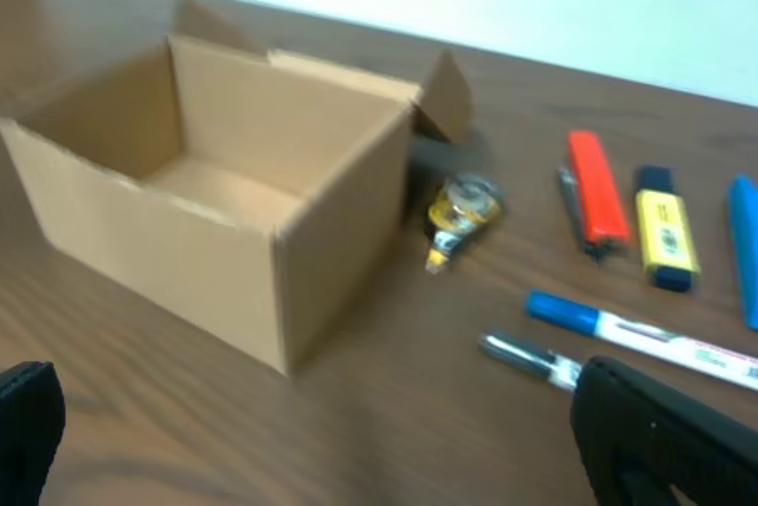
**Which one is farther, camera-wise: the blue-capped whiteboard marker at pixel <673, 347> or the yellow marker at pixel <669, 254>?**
The yellow marker.

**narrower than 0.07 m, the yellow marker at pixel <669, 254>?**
Yes.

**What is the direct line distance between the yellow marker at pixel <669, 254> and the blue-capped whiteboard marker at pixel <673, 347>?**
About 7 cm.

